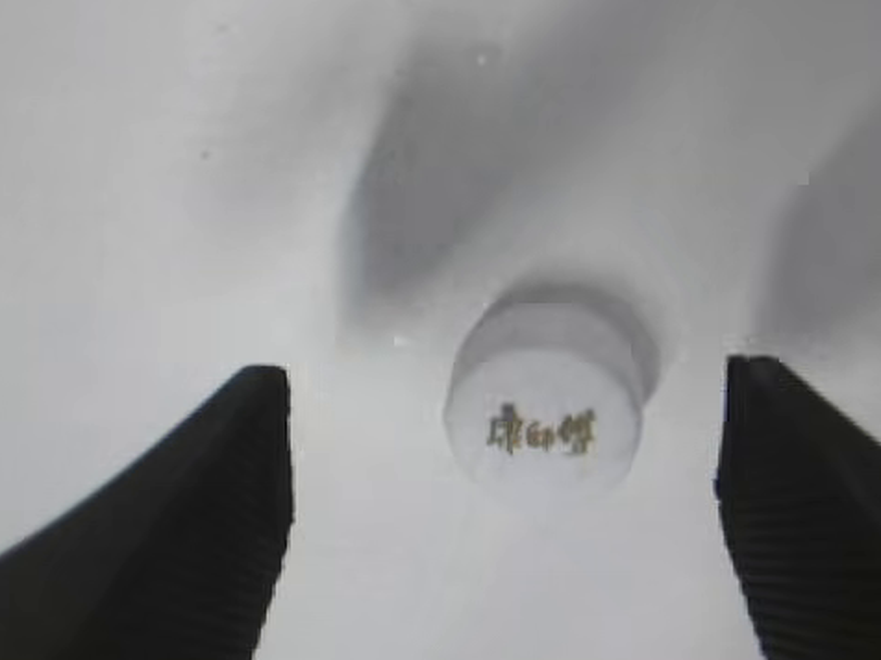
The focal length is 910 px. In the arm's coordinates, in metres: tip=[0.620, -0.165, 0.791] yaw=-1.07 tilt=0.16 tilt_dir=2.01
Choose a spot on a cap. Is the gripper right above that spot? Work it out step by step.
Cap: at (545, 415)
Spot straight below the gripper: (515, 397)
Offset right in the picture ≈ 0.004 m
Offset up in the picture ≈ -0.002 m
Picture right, in the arm's axes = (cos(yaw), sin(yaw)) = (cos(-1.07), sin(-1.07)) = (0.480, -0.877)
Picture up, in the arm's axes = (-sin(yaw), cos(yaw)) = (0.877, 0.480)
Move = offset right × picture right + offset up × picture up = 0.004 × (0.480, -0.877) + (-0.002) × (0.877, 0.480) = (0.000, -0.004) m
Target = tip + move = (0.620, -0.165) + (0.000, -0.004) = (0.620, -0.169) m
Distance to move = √(0.000² + (-0.004)²) = 0.004 m
Lined up (within 0.02 m)? 0.004 < 0.02, so yes
